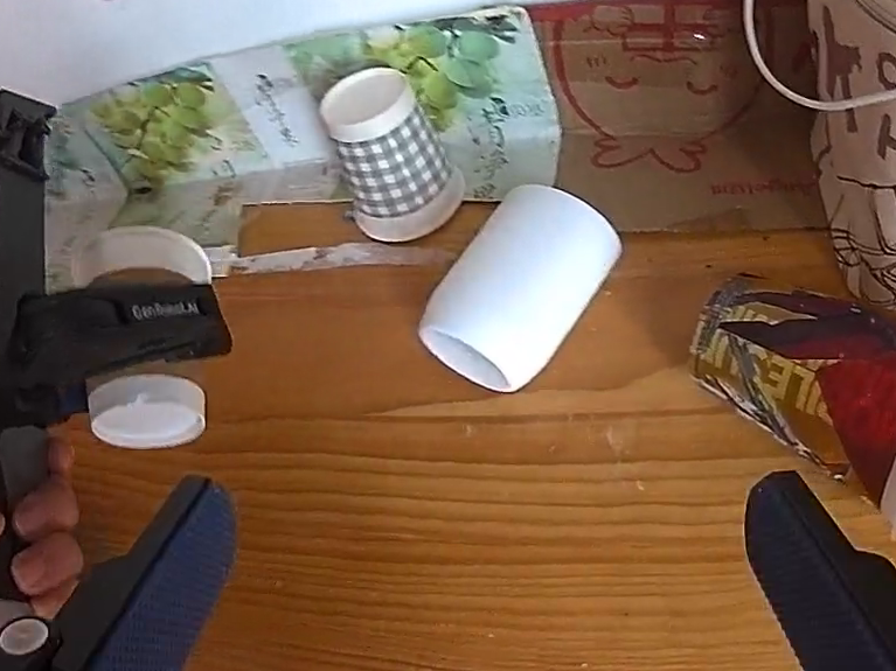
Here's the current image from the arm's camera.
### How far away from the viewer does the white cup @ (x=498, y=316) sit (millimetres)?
315 mm.

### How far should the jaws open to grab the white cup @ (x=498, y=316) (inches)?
2.4 in.

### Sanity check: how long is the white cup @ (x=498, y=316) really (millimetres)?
100 mm.

